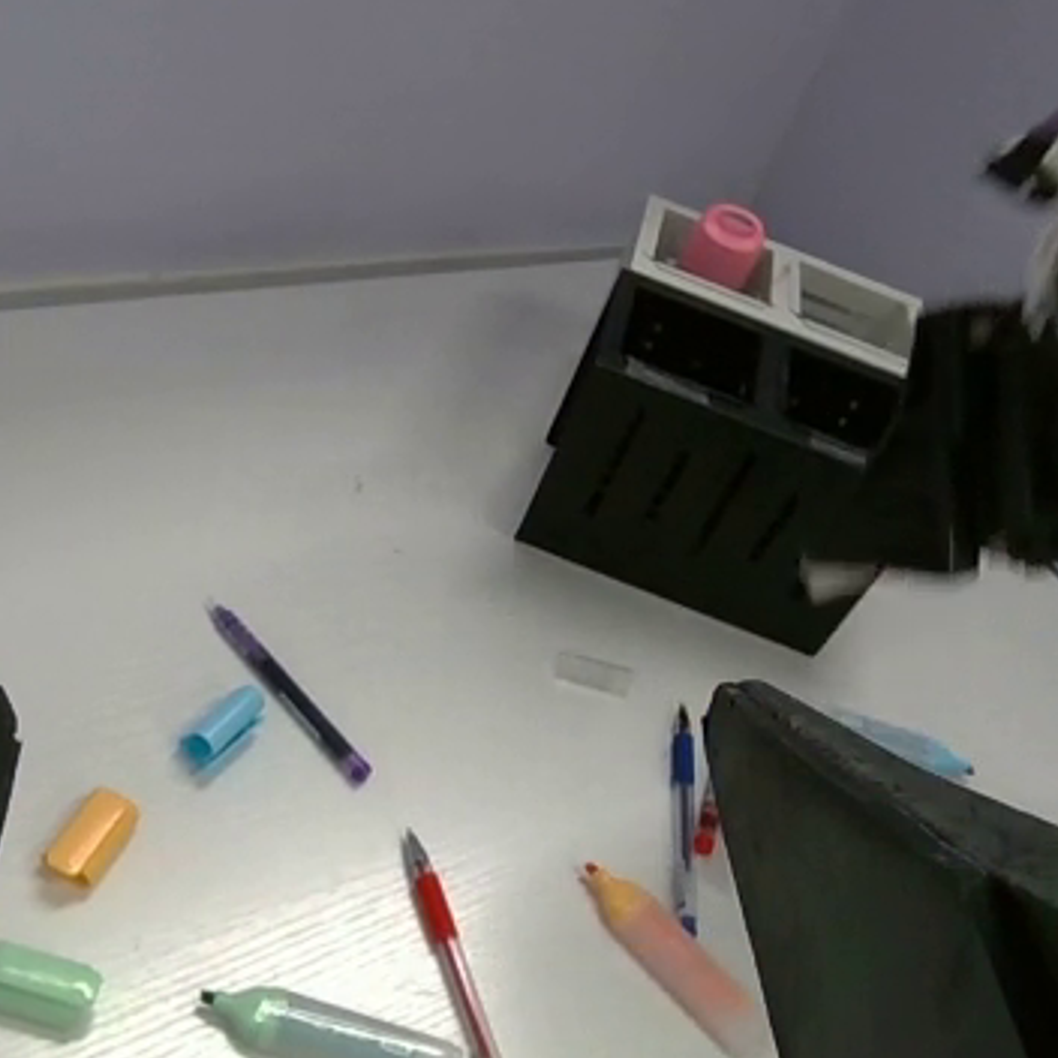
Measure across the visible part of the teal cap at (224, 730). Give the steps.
True span ~ 4.3 cm
Edges: (188, 762), (263, 697)
Span in pixels = sqrt((263 - 188)**2 + (762 - 697)**2) = 99 px
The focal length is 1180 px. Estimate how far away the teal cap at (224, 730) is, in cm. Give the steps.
Depth = focal length * true span / span in pixels = 1180 * 4.3 / 99 = 51.3 cm
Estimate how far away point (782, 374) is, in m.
0.623
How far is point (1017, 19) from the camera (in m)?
0.805
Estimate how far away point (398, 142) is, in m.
0.806
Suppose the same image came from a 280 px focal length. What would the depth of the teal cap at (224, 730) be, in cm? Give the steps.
Depth = focal length * true span / span in pixels = 280 * 4.3 / 99 = 12.2 cm
